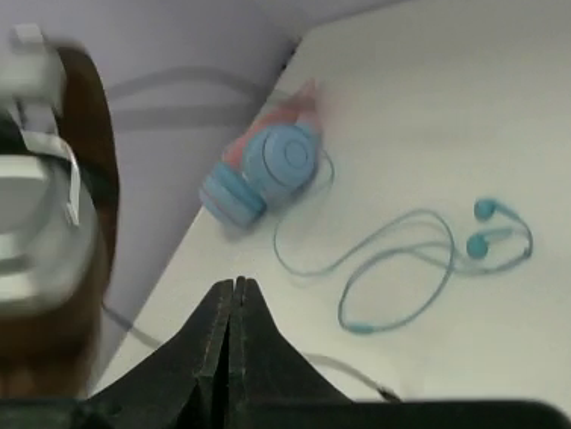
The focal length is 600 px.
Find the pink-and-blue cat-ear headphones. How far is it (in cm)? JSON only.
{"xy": [279, 158], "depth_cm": 66.1}
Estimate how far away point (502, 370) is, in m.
0.401
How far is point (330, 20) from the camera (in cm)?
90.2
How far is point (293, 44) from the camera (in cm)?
100.3
